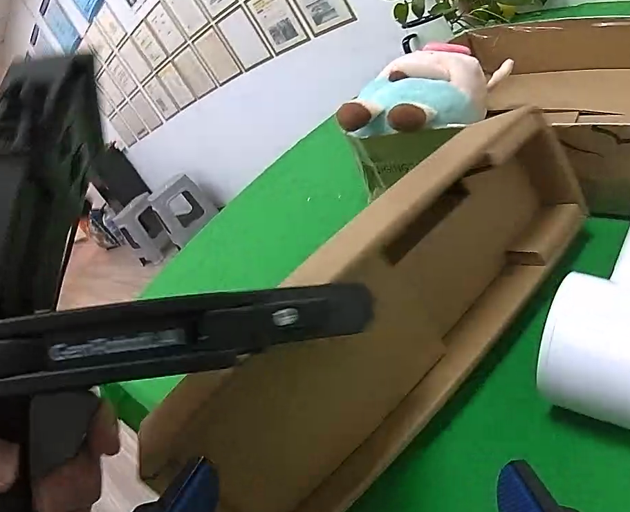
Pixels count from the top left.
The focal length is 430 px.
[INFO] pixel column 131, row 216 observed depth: 110 inches.
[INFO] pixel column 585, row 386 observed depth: 5 inches.
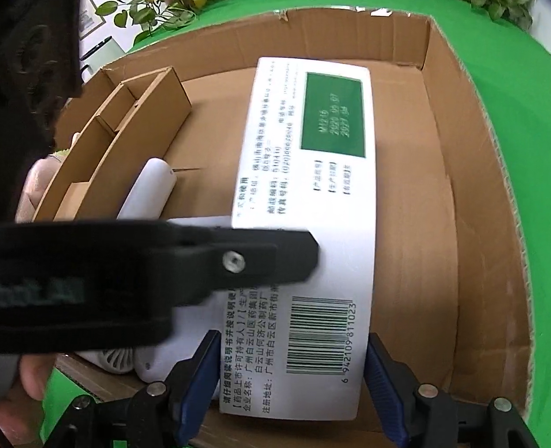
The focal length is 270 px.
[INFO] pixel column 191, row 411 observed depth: 3 inches.
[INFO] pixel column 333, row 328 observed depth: 4 inches.
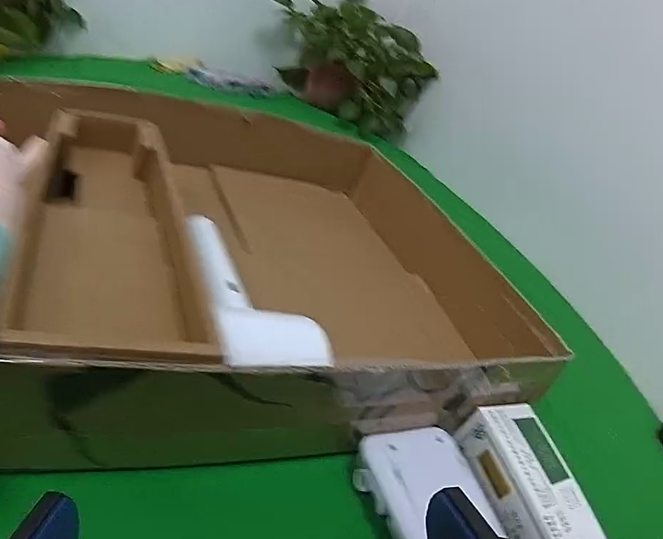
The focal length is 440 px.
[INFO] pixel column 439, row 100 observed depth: 45 inches.
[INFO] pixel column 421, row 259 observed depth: 18 inches.
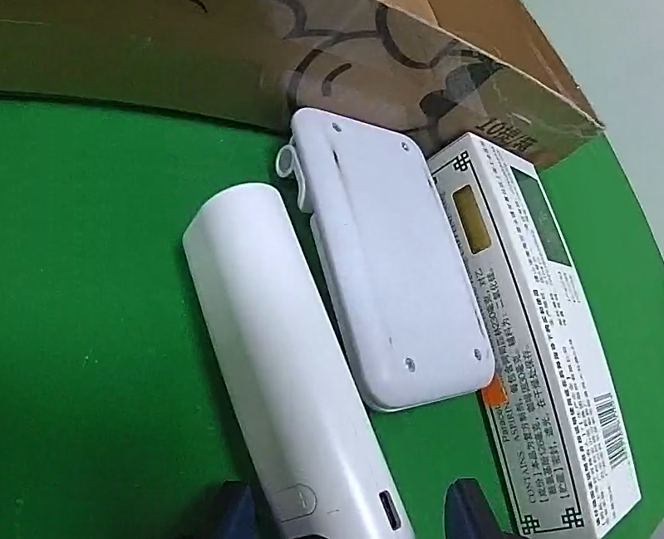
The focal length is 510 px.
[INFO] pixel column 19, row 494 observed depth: 4 inches.
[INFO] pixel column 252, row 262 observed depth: 5 inches.
